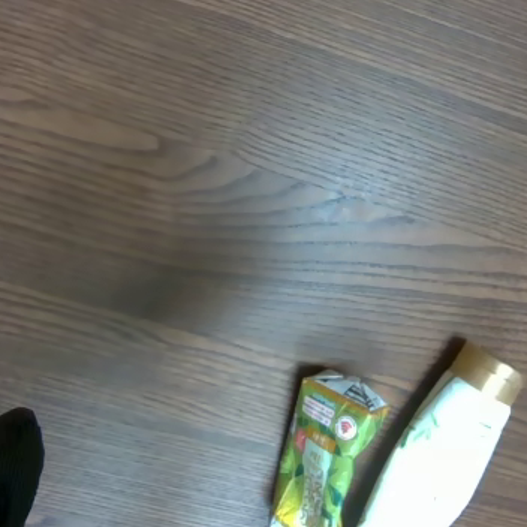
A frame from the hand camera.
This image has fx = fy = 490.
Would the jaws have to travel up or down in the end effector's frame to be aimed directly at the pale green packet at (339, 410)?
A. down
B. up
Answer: A. down
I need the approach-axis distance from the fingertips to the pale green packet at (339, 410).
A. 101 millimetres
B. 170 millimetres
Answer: B. 170 millimetres
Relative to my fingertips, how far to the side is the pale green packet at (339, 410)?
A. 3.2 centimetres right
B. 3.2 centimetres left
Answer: A. 3.2 centimetres right
